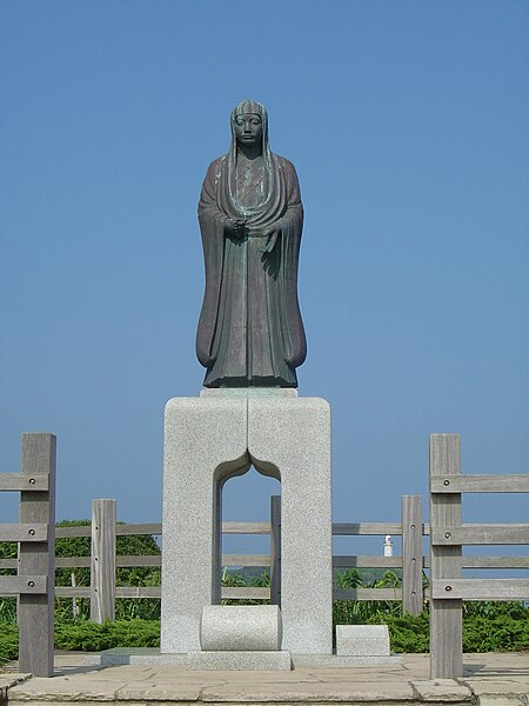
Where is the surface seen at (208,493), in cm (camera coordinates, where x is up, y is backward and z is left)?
(-121, -1037, 48)

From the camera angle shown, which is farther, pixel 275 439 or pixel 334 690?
pixel 275 439

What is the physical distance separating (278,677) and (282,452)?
2.51m

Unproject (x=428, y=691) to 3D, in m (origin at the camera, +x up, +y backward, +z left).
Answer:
(-2.01, -7.13, -0.97)

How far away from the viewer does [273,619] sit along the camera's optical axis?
8914 mm

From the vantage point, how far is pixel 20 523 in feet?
27.0

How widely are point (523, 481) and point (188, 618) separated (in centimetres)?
360

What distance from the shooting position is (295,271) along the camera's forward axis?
1107 cm

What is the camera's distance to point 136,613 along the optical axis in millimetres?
14984

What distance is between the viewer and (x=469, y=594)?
7719 mm

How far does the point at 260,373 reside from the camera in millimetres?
10781

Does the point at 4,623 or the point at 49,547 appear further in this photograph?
the point at 4,623

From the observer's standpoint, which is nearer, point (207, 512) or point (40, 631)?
point (40, 631)

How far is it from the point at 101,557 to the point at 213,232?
475cm

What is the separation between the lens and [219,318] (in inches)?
436

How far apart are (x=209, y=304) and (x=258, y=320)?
0.49 metres

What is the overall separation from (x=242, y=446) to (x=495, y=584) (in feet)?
10.6

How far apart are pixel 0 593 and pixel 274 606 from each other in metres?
2.14

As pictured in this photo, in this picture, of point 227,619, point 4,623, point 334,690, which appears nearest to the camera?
point 334,690

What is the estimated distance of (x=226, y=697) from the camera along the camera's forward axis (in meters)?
7.11

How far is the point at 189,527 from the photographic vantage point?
10.4 m

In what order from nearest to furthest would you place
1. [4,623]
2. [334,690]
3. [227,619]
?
[334,690] < [227,619] < [4,623]

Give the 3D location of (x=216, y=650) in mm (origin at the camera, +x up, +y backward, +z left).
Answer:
(-2209, -8938, 354)
